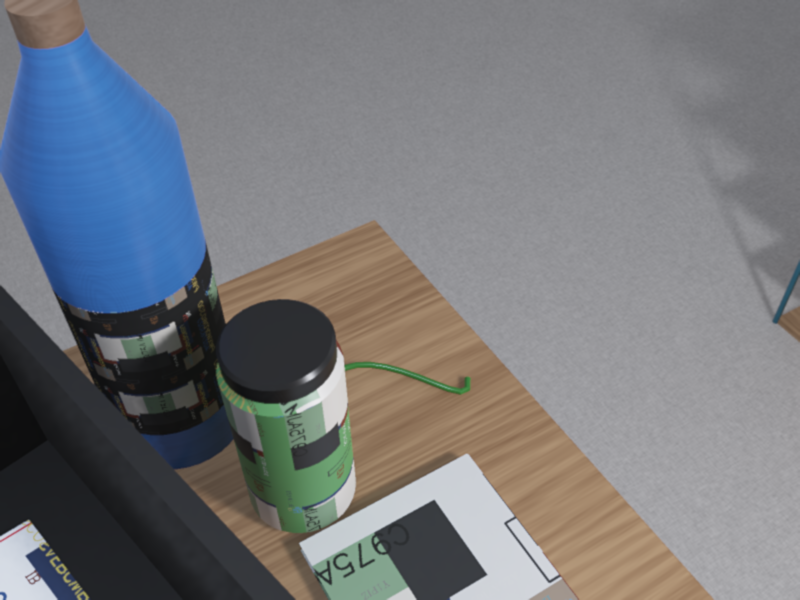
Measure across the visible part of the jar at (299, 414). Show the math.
Actual span ≈ 6.5 cm
Opposite edges: (229, 422), (348, 410)
Span in pixels = √((348 - 229)² + (422 - 410)²) = 120 px
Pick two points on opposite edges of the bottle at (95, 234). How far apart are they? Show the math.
Actual span ≈ 8.5 cm
Opposite edges: (40, 259), (192, 192)
Span in pixels = √((192 - 40)² + (259 - 192)²) = 166 px
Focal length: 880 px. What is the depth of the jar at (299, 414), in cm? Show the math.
Distance = focal length × actual span / span in pixels = 880 × 6.5 / 120 = 47.7 cm
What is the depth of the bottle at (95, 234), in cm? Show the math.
Distance = focal length × actual span / span in pixels = 880 × 8.5 / 166 = 45.1 cm
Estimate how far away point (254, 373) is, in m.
0.445
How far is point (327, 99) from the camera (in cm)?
247.4
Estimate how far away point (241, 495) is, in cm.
56.7
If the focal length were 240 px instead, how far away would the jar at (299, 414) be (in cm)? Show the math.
Distance = focal length × actual span / span in pixels = 240 × 6.5 / 120 = 13.0 cm
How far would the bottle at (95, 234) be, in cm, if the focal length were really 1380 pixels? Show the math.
Distance = focal length × actual span / span in pixels = 1380 × 8.5 / 166 = 70.7 cm
